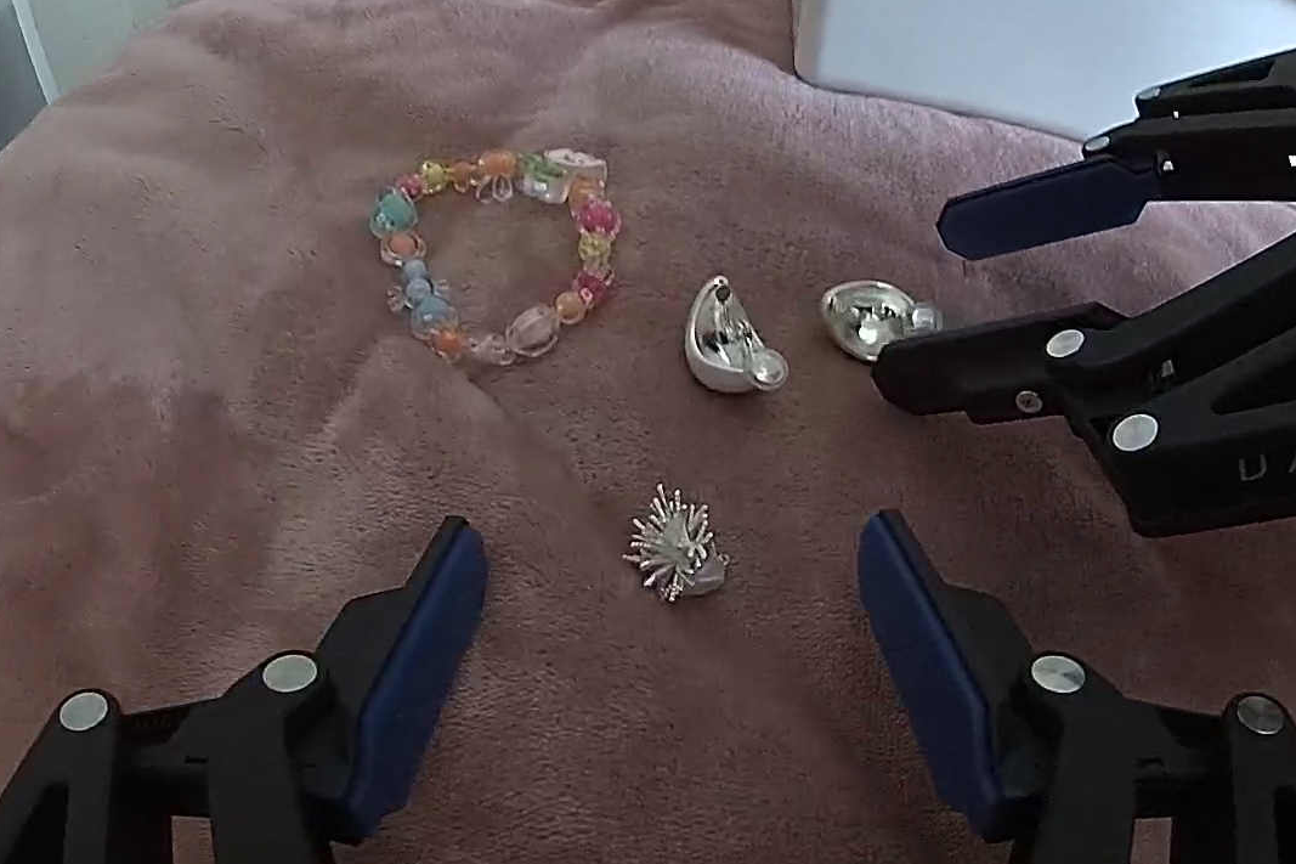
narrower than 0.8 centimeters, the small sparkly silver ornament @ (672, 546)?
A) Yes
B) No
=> B) No
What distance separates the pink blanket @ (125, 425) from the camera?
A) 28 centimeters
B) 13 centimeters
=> B) 13 centimeters
